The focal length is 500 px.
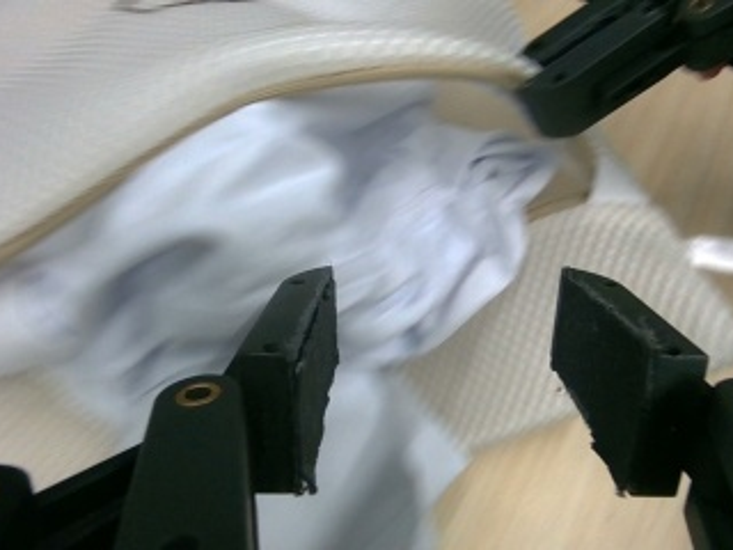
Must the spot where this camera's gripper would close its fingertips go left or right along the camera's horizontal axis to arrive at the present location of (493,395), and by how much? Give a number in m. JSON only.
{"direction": "right", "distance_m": 0.031}

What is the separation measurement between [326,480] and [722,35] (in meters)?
0.171

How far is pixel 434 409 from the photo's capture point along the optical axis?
186mm

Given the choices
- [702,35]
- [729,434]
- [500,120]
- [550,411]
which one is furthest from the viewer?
[550,411]

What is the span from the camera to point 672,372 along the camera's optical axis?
65mm

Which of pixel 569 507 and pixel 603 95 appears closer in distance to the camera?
pixel 603 95

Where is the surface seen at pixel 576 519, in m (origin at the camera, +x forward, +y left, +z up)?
(0.169, -0.074, -0.086)

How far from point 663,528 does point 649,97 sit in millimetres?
232

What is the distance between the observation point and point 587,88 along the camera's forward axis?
129 mm

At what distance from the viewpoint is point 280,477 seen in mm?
71

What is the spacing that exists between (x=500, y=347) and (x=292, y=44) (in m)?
0.136

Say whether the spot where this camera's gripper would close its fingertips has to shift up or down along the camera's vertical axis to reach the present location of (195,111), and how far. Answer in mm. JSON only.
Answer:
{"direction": "up", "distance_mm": 48}

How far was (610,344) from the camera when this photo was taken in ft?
0.252

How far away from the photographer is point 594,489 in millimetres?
174

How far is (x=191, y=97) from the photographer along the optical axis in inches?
4.90

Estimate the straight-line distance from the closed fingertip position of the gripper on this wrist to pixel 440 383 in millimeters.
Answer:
86

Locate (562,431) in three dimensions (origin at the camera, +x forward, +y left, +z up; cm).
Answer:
(18.4, -7.5, -6.0)

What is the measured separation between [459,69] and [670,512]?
0.169 meters

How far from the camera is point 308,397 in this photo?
0.260 feet

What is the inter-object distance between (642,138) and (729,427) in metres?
0.249

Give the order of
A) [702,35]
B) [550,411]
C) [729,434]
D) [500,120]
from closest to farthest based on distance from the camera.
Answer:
[729,434], [702,35], [500,120], [550,411]

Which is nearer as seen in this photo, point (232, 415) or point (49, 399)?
point (232, 415)

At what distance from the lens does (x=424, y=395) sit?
0.619ft

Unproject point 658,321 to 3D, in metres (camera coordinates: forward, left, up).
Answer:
(0.074, -0.046, -0.007)

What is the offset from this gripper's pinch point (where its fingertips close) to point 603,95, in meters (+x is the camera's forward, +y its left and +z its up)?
(0.017, -0.046, 0.056)

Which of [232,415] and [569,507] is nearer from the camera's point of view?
[232,415]

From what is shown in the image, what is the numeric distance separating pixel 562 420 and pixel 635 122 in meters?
0.181
